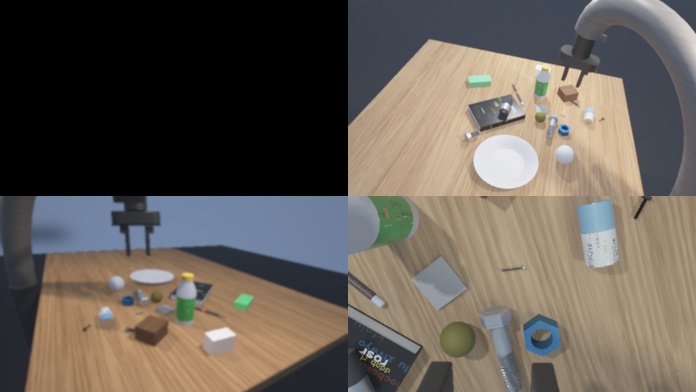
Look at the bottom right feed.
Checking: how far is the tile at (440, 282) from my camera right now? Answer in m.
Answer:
0.303
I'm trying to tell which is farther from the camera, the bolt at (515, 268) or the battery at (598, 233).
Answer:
bolt
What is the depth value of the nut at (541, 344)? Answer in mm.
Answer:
320
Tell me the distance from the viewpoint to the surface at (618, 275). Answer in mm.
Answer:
304
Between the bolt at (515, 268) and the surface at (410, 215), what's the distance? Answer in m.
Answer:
0.120
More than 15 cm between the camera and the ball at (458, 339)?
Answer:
Yes
